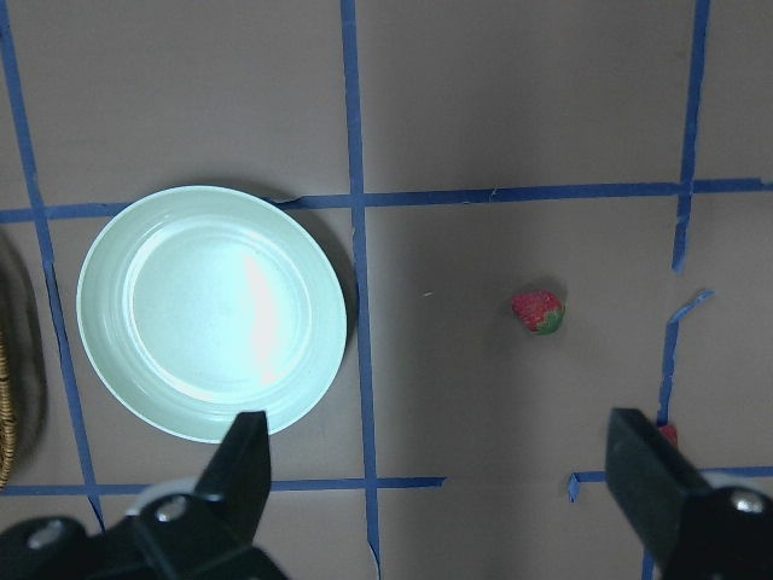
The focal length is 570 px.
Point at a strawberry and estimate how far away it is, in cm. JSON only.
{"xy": [538, 308], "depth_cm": 40.7}
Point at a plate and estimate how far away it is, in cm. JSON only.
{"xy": [213, 313], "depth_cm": 43.1}
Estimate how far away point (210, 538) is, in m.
0.091
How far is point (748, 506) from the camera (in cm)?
9.7
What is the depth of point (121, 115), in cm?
39.9
